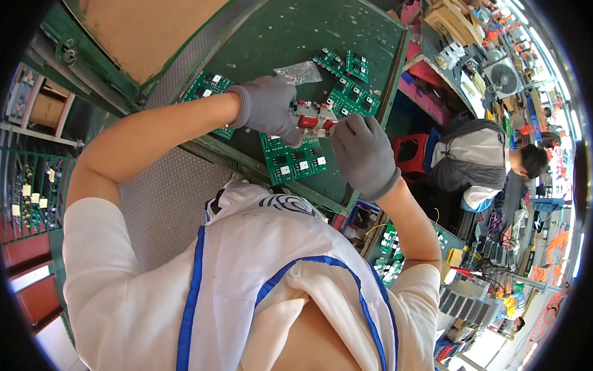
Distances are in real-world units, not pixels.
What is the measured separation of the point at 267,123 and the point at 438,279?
1.214 ft

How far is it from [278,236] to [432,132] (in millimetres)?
1331

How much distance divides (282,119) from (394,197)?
19.1cm

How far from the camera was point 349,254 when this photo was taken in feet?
0.789

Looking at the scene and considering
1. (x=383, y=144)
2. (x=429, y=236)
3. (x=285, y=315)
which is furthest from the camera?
(x=429, y=236)

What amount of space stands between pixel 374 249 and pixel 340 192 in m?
0.364

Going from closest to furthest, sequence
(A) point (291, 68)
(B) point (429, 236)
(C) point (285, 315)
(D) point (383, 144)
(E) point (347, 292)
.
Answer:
1. (C) point (285, 315)
2. (E) point (347, 292)
3. (D) point (383, 144)
4. (B) point (429, 236)
5. (A) point (291, 68)

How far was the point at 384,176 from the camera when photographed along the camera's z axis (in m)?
0.243

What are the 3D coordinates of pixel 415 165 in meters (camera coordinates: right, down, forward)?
(0.825, -0.137, 1.169)

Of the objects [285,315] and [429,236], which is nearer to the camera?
[285,315]

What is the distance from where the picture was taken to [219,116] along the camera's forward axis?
0.198 m

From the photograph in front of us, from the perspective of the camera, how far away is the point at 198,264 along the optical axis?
159 millimetres

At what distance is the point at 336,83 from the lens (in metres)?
0.459

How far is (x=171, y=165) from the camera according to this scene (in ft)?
3.887

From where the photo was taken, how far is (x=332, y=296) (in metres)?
0.171

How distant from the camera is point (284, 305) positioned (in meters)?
0.143

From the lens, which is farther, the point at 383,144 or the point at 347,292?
the point at 383,144

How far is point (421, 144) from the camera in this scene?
1132 millimetres

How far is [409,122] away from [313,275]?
1895mm

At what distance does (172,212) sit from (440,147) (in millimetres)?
1885

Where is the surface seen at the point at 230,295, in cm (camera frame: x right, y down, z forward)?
(-5.6, 9.4, 14.0)

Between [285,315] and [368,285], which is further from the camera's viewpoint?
[368,285]

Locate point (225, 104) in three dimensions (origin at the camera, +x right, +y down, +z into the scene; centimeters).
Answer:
(-7.8, -9.0, 19.2)
